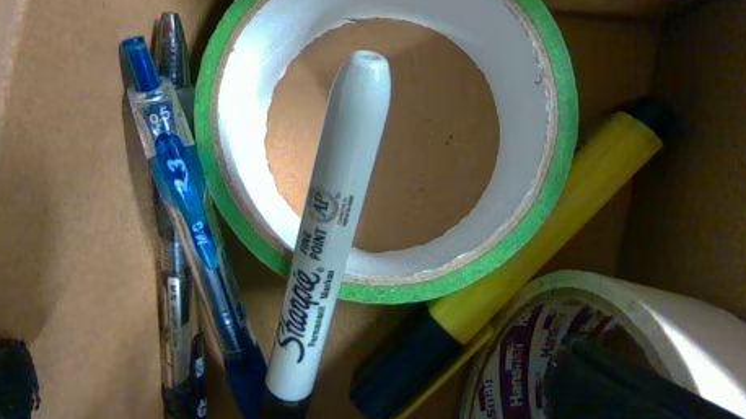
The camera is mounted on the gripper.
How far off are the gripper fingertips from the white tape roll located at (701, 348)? 7.1 cm
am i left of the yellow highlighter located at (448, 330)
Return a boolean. true
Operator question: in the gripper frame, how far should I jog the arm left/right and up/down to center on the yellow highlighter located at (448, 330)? 4.1 cm right, then 2.8 cm down
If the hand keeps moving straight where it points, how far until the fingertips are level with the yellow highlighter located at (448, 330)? 4.1 cm
